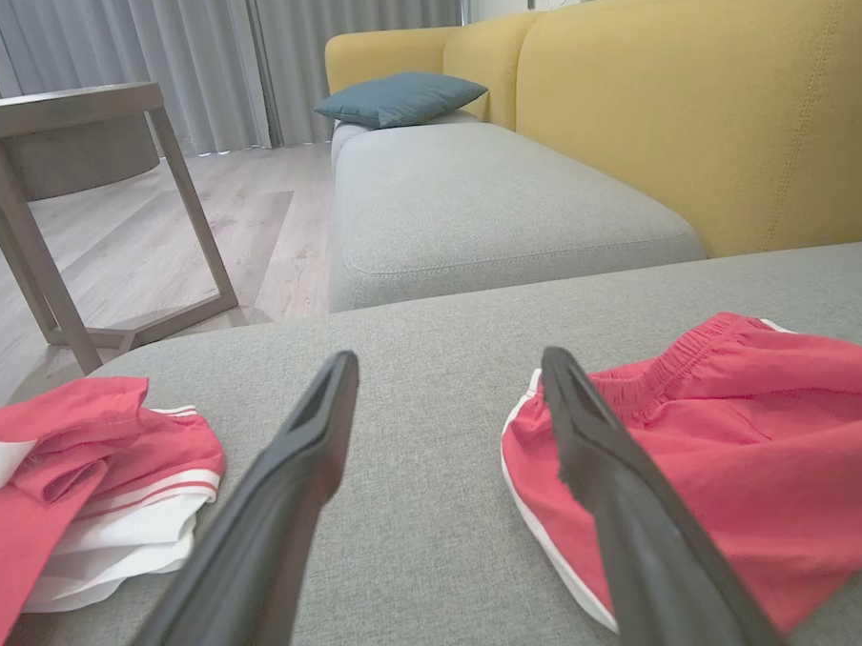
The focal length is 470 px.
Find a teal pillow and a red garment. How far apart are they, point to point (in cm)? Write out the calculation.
Teal pillow: at (402, 99), depth ≈ 159.6 cm
Red garment: at (822, 442), depth ≈ 19.7 cm
Difference across the image ≈ 88.3 cm
Depth difference = 159.6 − 19.7 = 139.9 cm
Total distance = √(difference across the image² + depth difference²) = √(88.3² + 139.9²) = 165.4 cm
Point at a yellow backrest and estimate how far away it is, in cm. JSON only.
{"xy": [758, 91], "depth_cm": 61.5}
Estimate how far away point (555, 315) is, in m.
0.411
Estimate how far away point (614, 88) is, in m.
0.959
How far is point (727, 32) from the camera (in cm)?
66.2
